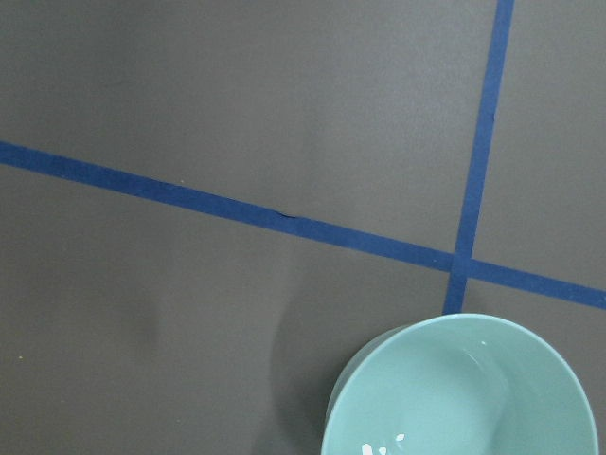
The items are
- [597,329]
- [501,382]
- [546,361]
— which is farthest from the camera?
[597,329]

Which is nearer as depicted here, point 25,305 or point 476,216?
point 25,305

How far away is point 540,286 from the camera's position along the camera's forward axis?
230 mm

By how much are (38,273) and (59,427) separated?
0.227ft

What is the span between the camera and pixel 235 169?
212mm

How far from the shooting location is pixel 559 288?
0.232 metres

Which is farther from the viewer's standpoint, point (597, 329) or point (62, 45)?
point (597, 329)

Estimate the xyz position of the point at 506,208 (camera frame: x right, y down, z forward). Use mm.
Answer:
(106, -11, 230)

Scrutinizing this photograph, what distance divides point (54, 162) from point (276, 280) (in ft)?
0.379

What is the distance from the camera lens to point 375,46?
0.226 m

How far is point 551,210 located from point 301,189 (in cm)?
13.5

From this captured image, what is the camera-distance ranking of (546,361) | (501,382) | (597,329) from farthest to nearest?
(597,329) > (501,382) > (546,361)

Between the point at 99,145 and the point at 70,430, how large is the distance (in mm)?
129

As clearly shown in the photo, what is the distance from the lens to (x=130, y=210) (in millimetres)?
204

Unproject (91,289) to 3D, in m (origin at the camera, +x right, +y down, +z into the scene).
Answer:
(-0.096, 0.027, 0.199)

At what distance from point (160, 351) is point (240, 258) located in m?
0.056

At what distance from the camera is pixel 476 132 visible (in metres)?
0.231

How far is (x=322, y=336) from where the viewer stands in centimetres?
21.3

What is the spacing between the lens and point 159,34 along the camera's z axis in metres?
0.211

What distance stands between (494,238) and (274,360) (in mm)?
129

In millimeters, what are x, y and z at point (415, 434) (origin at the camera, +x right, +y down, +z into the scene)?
(54, 99, 212)

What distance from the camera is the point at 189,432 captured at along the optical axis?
0.661 feet
